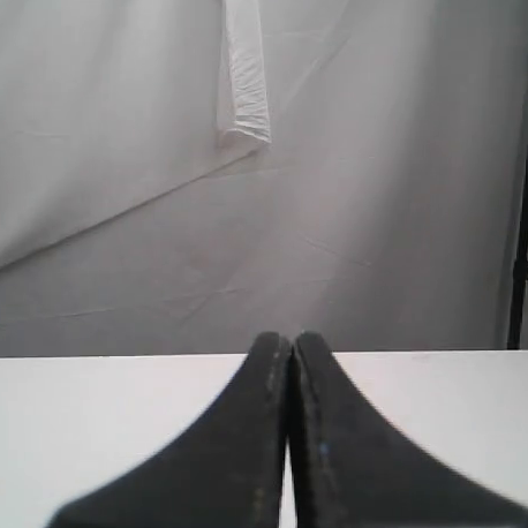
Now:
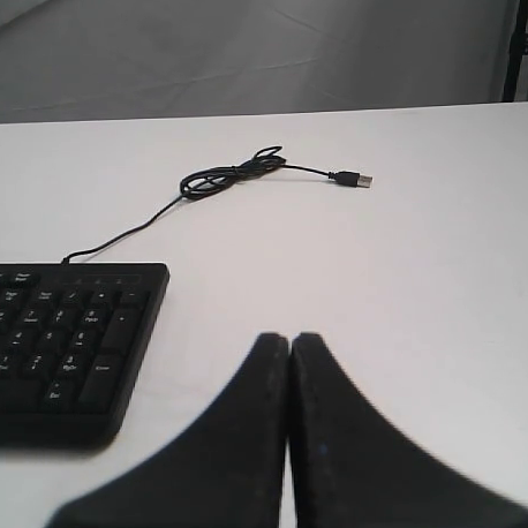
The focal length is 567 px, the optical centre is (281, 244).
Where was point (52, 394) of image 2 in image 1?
out of view
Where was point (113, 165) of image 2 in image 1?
[140, 413]
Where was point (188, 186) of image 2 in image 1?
hidden
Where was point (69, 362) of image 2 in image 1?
out of view
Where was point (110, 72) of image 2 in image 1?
[141, 284]
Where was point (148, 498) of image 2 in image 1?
on the gripper
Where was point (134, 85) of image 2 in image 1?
[162, 296]
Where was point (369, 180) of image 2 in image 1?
hidden
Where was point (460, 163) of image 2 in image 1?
[472, 426]
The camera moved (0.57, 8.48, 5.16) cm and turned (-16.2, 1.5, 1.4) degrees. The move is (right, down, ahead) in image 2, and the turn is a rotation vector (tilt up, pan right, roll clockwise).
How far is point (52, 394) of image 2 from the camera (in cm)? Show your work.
In image 1: out of view, so can't triangulate
Depth ≈ 29.1 cm
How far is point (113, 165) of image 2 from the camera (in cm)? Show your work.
In image 1: (140, 413)
Lens distortion: small
Without the rotation = (140, 413) rotated by (16.2, -1.5, -1.4) degrees = (133, 252)
Shift in y = 252 − 165 = 87 px
Pixels from centre = 252 − 244 = 8 px
Depth = (focal length × move down − pixels from centre × move ahead) / shift = (567 × 8.48 − 8 × 5.16) / 87 = (4808.16 − 41.28) / 87 = 4766.88 / 87 = 54.8 cm
